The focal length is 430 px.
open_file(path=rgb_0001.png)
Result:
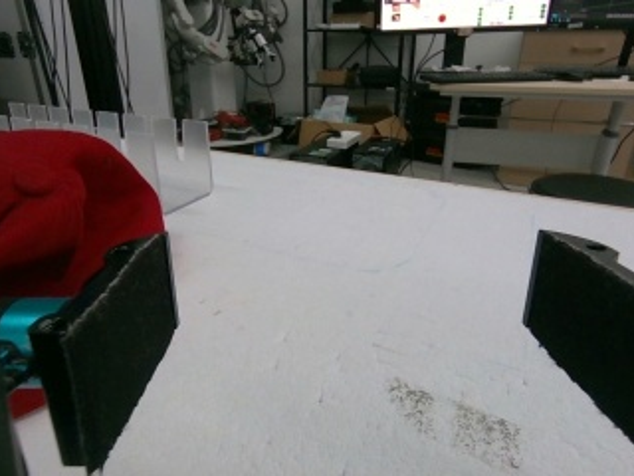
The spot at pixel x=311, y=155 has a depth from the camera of 1.66m.
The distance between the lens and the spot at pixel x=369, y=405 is 0.17m.
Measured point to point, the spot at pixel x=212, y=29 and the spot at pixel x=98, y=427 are 3.00m apart.
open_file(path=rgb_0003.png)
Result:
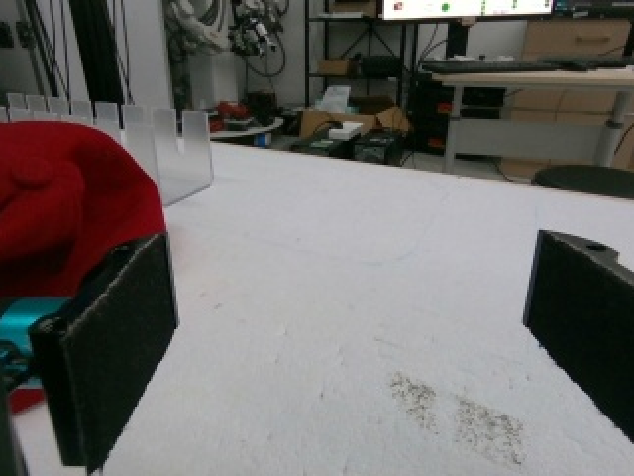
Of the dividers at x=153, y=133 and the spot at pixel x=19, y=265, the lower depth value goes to the spot at pixel x=19, y=265.
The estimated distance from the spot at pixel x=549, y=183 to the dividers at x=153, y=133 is 1.05m.
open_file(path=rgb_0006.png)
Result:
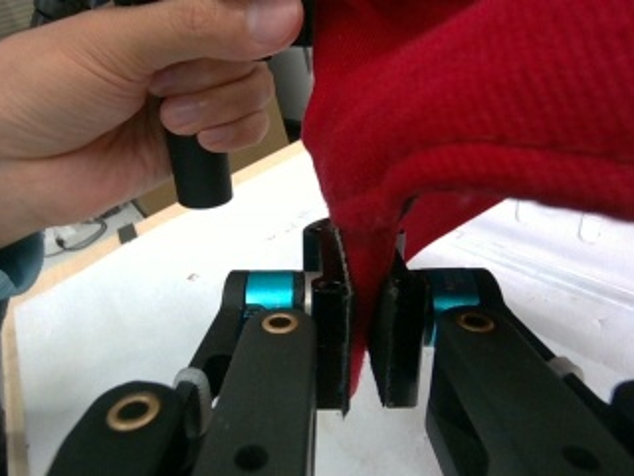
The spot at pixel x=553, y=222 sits 0.31m from the camera.
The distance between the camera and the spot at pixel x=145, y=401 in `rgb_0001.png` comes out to 0.17m.
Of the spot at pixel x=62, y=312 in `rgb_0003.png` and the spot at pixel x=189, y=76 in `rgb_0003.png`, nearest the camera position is the spot at pixel x=62, y=312 in `rgb_0003.png`.
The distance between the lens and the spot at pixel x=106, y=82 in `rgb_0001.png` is 1.28m.
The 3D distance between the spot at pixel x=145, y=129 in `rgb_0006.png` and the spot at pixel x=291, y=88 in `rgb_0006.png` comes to 2.15m.
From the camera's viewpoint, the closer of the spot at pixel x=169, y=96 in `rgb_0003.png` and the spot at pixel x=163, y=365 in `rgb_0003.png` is the spot at pixel x=163, y=365 in `rgb_0003.png`.
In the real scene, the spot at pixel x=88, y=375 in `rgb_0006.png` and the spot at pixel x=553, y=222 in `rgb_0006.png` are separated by 0.35m, point to point.
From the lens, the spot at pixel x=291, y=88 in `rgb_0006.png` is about 2.19m away.
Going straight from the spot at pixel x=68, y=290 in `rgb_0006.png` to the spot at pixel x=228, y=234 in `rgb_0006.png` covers 0.16m.
